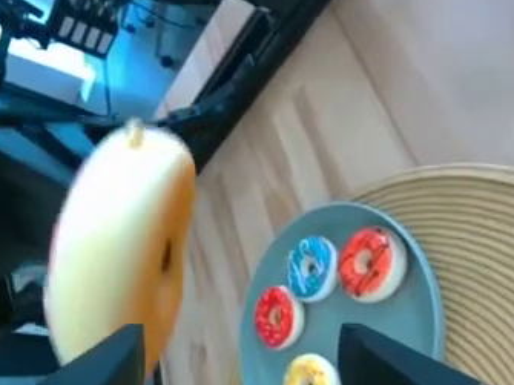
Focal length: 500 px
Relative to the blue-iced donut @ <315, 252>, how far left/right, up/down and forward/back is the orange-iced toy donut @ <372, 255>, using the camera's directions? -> right: 2.6 cm, down: 0.3 cm, back: 4.8 cm
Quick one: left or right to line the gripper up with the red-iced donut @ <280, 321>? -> right
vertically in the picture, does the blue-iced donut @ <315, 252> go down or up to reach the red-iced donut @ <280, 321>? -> down
